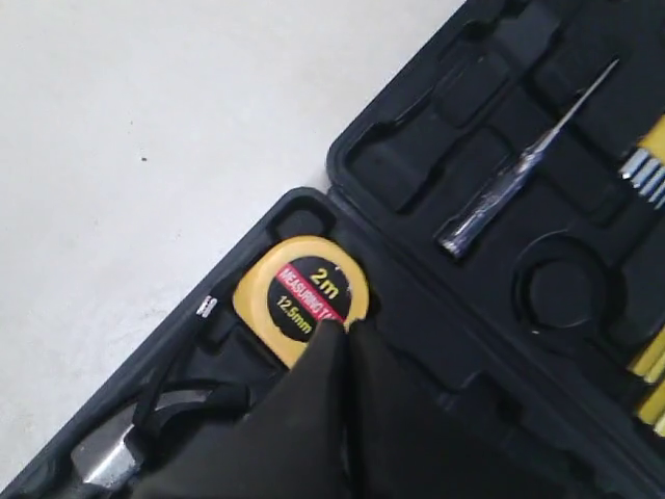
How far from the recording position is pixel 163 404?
0.237 m

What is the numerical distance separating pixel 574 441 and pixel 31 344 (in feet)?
0.895

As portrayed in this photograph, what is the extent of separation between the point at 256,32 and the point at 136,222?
0.396 feet

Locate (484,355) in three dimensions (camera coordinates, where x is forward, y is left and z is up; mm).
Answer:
(253, -75, -62)

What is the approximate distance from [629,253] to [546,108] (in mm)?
88

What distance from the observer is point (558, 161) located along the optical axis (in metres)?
0.280

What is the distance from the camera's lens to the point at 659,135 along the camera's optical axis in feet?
0.906

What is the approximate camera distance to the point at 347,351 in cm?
9.9

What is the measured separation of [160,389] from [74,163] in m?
0.125

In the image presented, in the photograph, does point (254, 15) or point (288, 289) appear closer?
point (288, 289)

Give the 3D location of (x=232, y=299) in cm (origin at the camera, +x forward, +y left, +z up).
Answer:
(24.5, 4.7, -3.4)

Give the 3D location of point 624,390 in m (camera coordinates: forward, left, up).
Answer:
(0.269, -0.153, -0.084)

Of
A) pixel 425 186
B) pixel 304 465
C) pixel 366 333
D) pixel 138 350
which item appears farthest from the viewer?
pixel 425 186

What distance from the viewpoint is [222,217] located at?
27.2cm

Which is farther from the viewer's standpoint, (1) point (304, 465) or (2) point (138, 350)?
(2) point (138, 350)

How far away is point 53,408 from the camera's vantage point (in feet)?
0.844

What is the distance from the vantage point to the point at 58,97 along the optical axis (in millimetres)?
270

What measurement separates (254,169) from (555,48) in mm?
173

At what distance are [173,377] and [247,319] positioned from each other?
0.141 ft

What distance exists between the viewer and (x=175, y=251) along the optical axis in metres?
0.268

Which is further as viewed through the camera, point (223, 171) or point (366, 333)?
point (223, 171)

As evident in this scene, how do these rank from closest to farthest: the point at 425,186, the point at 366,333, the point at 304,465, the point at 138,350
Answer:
the point at 304,465 < the point at 366,333 < the point at 138,350 < the point at 425,186

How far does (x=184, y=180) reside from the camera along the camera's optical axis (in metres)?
0.272
